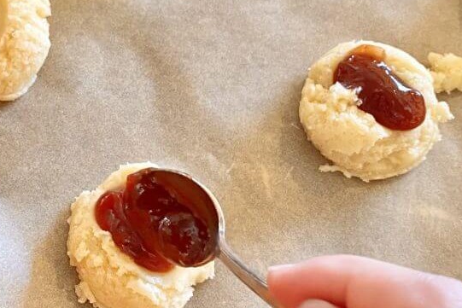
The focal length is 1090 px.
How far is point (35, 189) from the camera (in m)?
0.32
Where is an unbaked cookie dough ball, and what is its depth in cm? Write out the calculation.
Position in the image: (371, 110)
Edge pixels: (307, 72), (430, 147)
Span in pixels = sqrt((430 - 307)^2 + (147 - 72)^2) = 144 px
Actual span: about 4.4 cm
Depth = focal length * actual span / span in pixels = 1090 * 4.4 / 144 = 33.3 cm
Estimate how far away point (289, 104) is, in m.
0.34
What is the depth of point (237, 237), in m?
0.32
